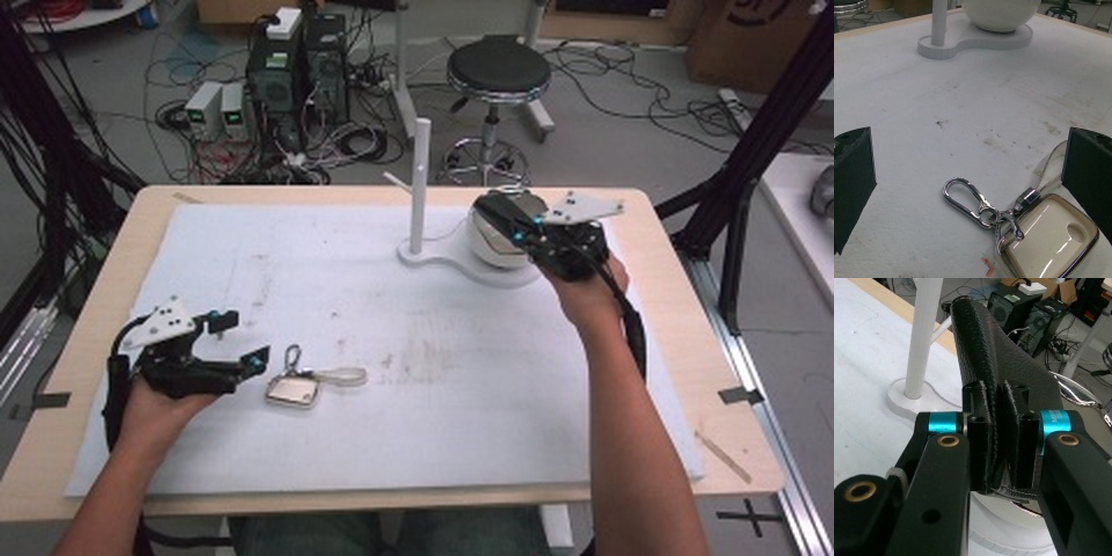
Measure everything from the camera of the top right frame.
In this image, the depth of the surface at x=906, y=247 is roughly 5.9 inches.
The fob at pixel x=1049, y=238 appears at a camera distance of 6.4 inches.
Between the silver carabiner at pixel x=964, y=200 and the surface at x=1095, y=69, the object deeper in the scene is the surface at x=1095, y=69.
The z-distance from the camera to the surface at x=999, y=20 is 15.8 inches.
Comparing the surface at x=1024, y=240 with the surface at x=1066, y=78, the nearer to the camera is the surface at x=1024, y=240.
